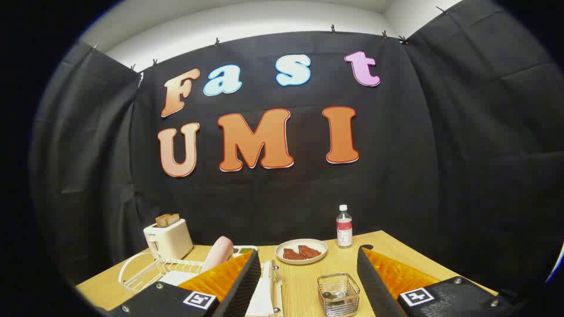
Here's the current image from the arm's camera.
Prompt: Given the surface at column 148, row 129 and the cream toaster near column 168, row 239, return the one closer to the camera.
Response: The cream toaster near column 168, row 239, by the look of it.

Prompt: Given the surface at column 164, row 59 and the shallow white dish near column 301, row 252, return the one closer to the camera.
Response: The shallow white dish near column 301, row 252, by the look of it.

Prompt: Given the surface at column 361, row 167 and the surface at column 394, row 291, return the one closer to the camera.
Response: The surface at column 394, row 291, by the look of it.

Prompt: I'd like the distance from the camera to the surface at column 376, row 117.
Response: That's 85.1 centimeters.

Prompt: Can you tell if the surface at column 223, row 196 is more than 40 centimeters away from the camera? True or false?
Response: true

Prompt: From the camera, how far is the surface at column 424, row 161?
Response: Close to 77.3 centimeters.

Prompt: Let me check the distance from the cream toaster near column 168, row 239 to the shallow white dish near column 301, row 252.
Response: Around 49.9 centimeters, point to point.

